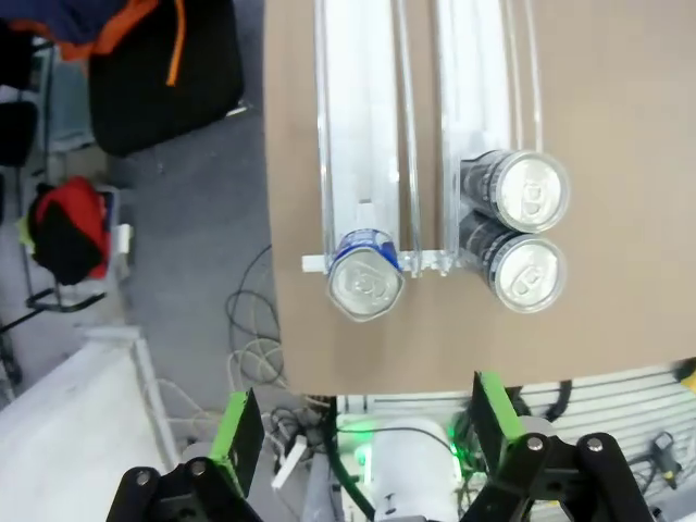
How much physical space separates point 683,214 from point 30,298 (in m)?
2.042

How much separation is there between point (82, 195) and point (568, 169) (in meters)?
1.356

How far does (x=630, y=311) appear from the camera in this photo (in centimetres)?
41.4

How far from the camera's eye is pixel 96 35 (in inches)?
29.38

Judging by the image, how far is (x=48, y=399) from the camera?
3.373ft

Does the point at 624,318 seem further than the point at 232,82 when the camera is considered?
No

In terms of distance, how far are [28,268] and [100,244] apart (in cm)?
51.4

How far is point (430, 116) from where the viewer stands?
369mm

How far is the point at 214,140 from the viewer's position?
50.24 inches

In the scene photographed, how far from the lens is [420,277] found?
41.8 centimetres

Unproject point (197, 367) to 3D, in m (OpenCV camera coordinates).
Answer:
(-0.612, 0.401, 1.486)

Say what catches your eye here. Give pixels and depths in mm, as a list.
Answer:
- blue can (365, 285): 273 mm
- dispenser (358, 132): 375 mm
- desk (610, 87): 345 mm

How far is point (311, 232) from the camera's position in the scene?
409 millimetres

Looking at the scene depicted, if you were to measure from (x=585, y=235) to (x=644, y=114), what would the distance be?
0.558 ft

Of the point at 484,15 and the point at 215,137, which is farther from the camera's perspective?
the point at 215,137

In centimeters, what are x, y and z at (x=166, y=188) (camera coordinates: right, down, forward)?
(-66.6, -28.8, 132.6)

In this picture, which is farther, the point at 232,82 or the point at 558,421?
the point at 232,82

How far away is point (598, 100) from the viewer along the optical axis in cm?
35.1
